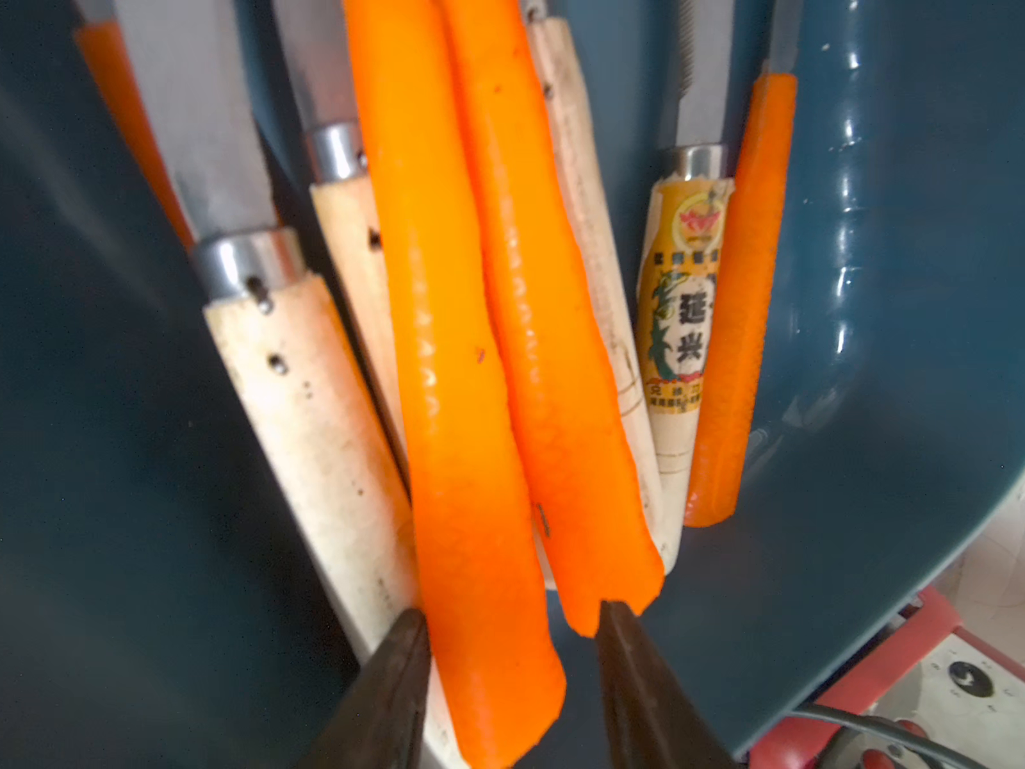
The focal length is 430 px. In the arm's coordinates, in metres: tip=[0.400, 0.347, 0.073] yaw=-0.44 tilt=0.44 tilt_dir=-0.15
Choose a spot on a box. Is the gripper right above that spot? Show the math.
Box: pixel (899, 332)
Going straight down, the gripper lands at: (516, 628)
Offset right in the image ≈ 0.172 m
Offset up in the image ≈ 0.042 m
Image right, in the arm's axes = (cos(yaw), sin(yaw)) = (cos(-0.44), sin(-0.44)) = (0.905, -0.426)
Image up, in the arm's axes = (-sin(yaw), cos(yaw)) = (0.426, 0.905)
Move = offset right × image right + offset up × image up = 0.172 × (0.905, -0.426) + 0.042 × (0.426, 0.905) = (0.174, -0.035) m
Goal = tip + move = (0.400, 0.347) + (0.174, -0.035) = (0.574, 0.312) m
Distance to move = √(0.174² + (-0.035)²) = 0.177 m
Lined up (within 0.02 m)? 0.177 ≥ 0.02, so no
